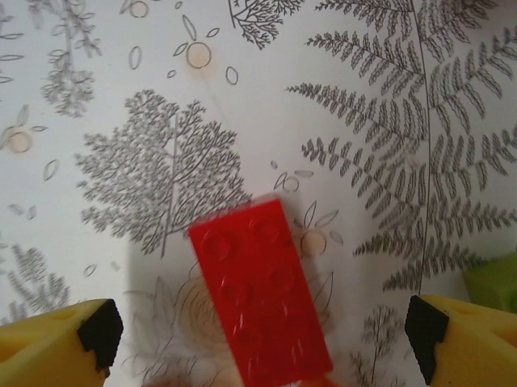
1. If the green lego at (494,282) is towed to the right on screen, is it being pulled toward the red lego at (262,297)?
No.
2. In the camera image, which way should you not move to go from the red lego at (262,297) toward the green lego at (494,282), right or left?
Left.
